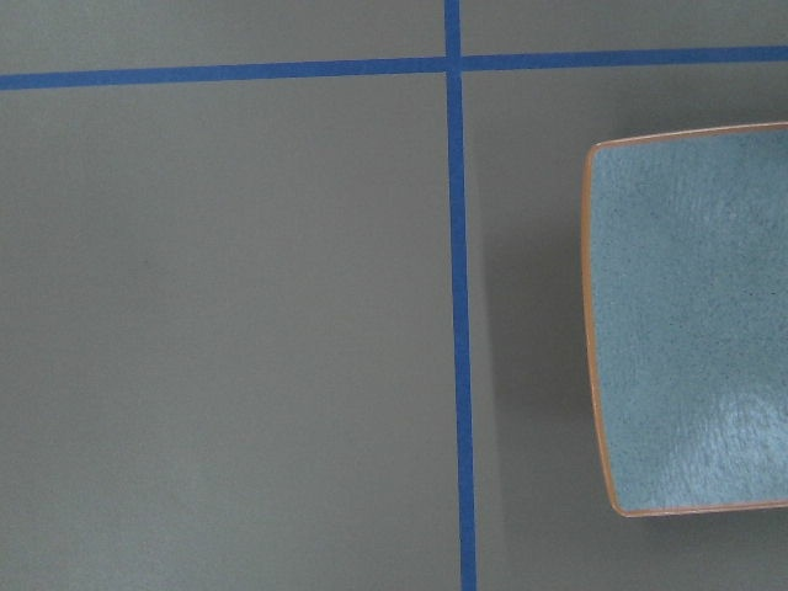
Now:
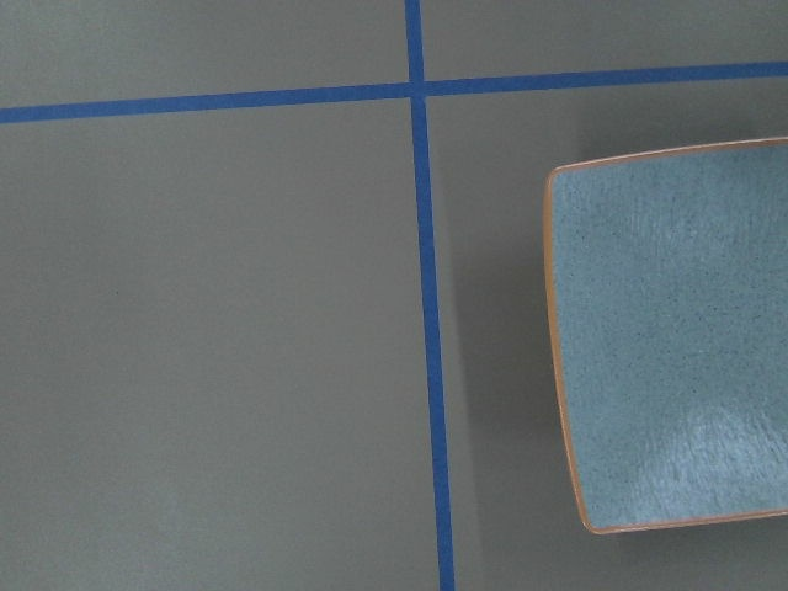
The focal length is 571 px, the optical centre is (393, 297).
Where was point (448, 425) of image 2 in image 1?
[474, 405]
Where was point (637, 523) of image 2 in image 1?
[666, 508]
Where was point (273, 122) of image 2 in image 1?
[307, 94]
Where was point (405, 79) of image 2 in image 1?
[442, 53]
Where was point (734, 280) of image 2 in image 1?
[773, 265]
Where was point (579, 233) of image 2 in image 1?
[617, 212]
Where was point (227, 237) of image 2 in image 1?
[257, 208]
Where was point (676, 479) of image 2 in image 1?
[707, 465]
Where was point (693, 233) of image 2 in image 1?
[733, 216]
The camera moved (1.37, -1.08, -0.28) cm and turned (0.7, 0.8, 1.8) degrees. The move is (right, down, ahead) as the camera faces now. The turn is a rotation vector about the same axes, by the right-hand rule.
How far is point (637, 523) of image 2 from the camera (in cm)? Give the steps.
Same point in image 1: (666, 508)
Lens distortion: small
Corrected for the turn = (666, 508) rotated by (-0.7, -0.8, -1.8) degrees = (664, 506)
Shift in x = 664 − 637 = 27 px
Pixels from centre = 664 − 393 = 271 px
Depth = (focal length × move right − pixels from centre × move ahead) / shift = (571 × 1.37 − 271 × (-0.28)) / 27 = (782.27 − (-75.88)) / 27 = 858.15 / 27 = 31.8 cm
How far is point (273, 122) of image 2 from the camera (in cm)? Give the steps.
Same point in image 1: (307, 94)
Lens distortion: small
Corrected for the turn = (307, 94) rotated by (-0.7, -0.8, -1.8) degrees = (293, 104)
Shift in x = 293 − 273 = 20 px
Pixels from centre = 293 − 393 = -100 px
Depth = (focal length × move right − pixels from centre × move ahead) / shift = (571 × 1.37 − (-100) × (-0.28)) / 20 = (782.27 − 28) / 20 = 754.27 / 20 = 37.7 cm
